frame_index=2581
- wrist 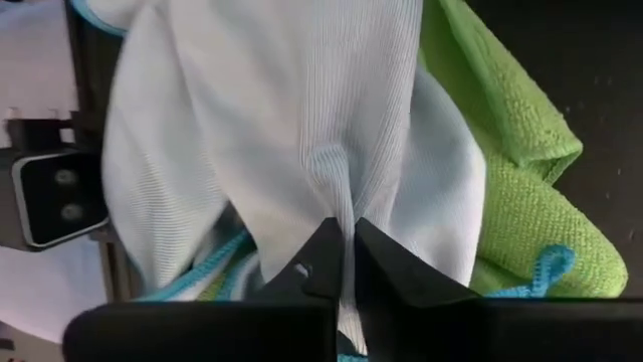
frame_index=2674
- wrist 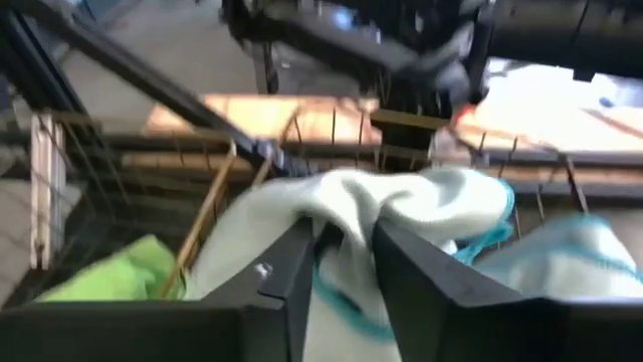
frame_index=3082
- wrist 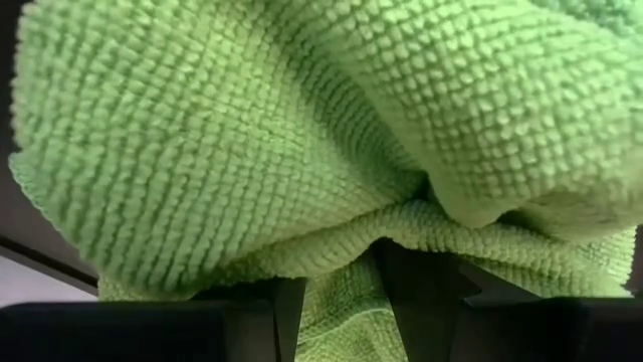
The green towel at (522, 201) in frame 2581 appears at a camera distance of 12.6 cm.
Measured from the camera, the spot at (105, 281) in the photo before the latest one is 24.9 cm away.
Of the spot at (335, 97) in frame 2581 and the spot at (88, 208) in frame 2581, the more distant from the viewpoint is the spot at (88, 208) in frame 2581.
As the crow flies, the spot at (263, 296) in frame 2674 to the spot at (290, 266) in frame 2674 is 1.2 cm.
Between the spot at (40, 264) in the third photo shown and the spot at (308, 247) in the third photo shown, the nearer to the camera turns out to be the spot at (308, 247) in the third photo shown.
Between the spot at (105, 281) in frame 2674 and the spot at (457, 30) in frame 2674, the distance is 32.9 cm.
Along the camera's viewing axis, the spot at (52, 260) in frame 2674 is 32.8 cm out.
